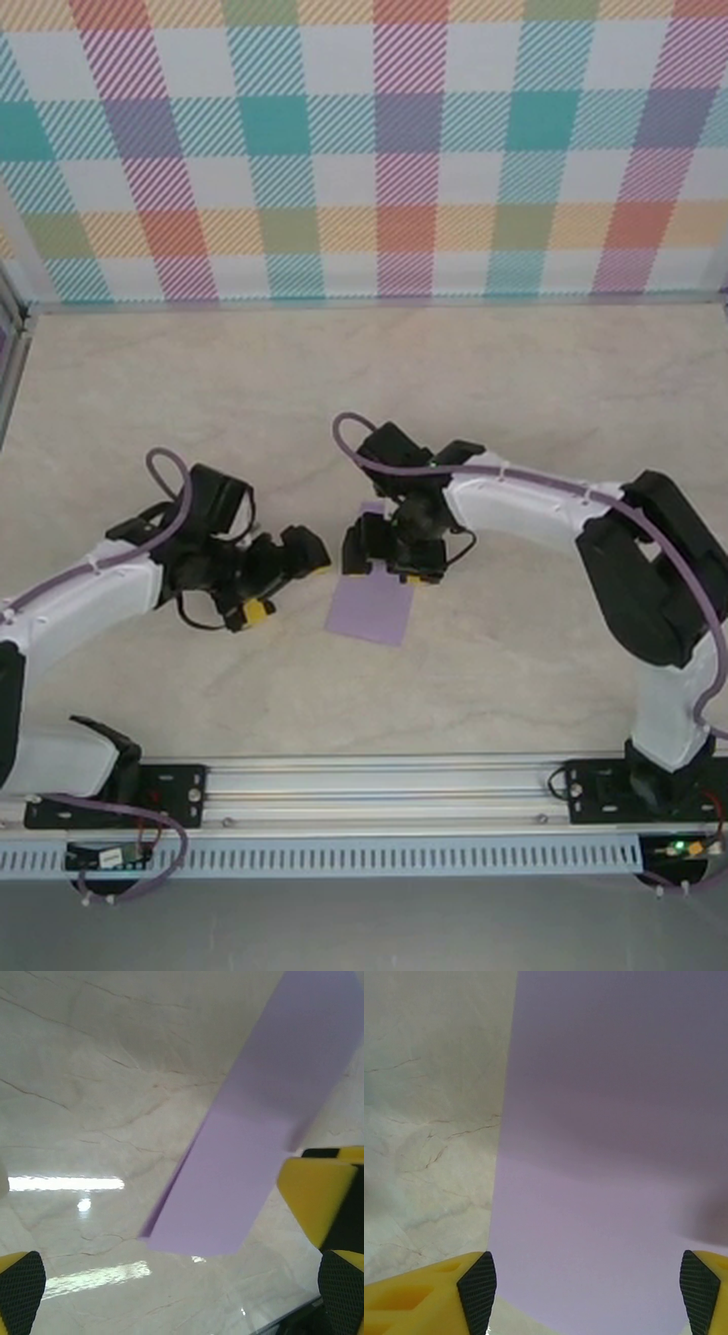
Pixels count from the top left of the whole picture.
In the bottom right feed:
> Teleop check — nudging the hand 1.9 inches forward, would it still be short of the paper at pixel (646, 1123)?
No.
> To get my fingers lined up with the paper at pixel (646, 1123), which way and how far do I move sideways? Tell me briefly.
0.8 inches right, approximately.
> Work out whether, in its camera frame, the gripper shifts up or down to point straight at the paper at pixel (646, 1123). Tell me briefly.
Needs to go up.
